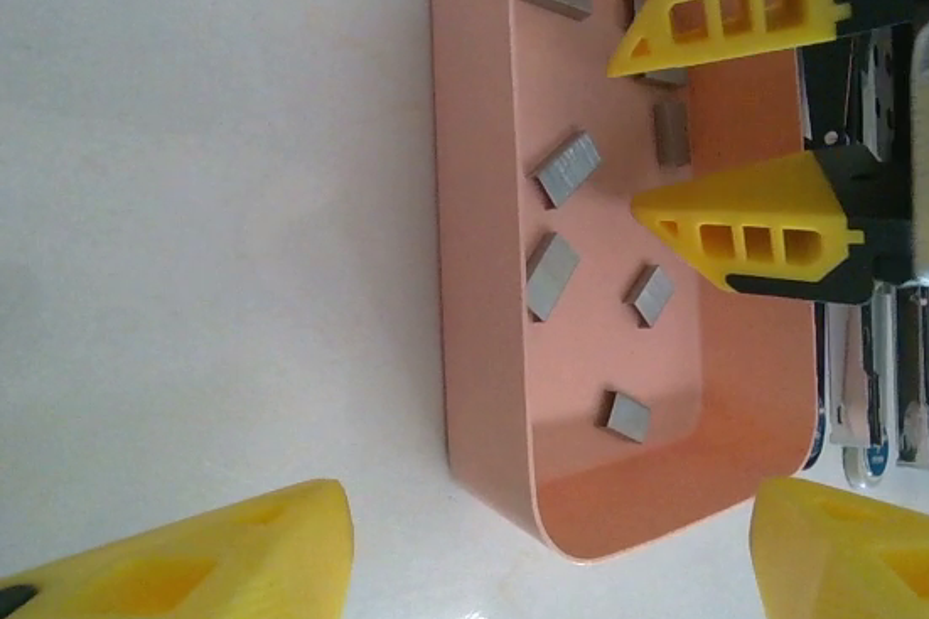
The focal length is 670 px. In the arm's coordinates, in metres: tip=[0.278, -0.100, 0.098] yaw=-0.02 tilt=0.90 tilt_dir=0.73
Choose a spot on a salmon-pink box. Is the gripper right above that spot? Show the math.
Salmon-pink box: at (452, 198)
Going straight down, the gripper lands at: (308, 448)
Error right in the picture ≈ 0.030 m
Error up in the picture ≈ 0.062 m
Picture right, in the arm's axes = (cos(yaw), sin(yaw)) = (cos(-0.02), sin(-0.02)) = (1.000, -0.020)
Picture up, in the arm's axes = (-sin(yaw), cos(yaw)) = (0.020, 1.000)
Move = error right × picture right + error up × picture up = 0.030 × (1.000, -0.020) + 0.062 × (0.020, 1.000) = (0.031, 0.061) m
Target = tip + move = (0.278, -0.100) + (0.031, 0.061) = (0.309, -0.039) m
Length of the move = √(0.031² + 0.061²) = 0.068 m
Lined up (within 0.02 m)? 0.068 ≥ 0.02, so no
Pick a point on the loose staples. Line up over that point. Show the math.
Loose staples: at (567, 169)
Going straight down, the gripper lands at: (308, 448)
Error right in the picture ≈ 0.078 m
Error up in the picture ≈ 0.080 m
Picture right, in the arm's axes = (cos(yaw), sin(yaw)) = (cos(-0.02), sin(-0.02)) = (1.000, -0.020)
Picture up, in the arm's axes = (-sin(yaw), cos(yaw)) = (0.020, 1.000)
Move = error right × picture right + error up × picture up = 0.078 × (1.000, -0.020) + 0.080 × (0.020, 1.000) = (0.080, 0.078) m
Target = tip + move = (0.278, -0.100) + (0.080, 0.078) = (0.358, -0.022) m
Length of the move = √(0.080² + 0.078²) = 0.112 m
Lined up before the move (within 0.02 m)? 0.112 ≥ 0.02, so no
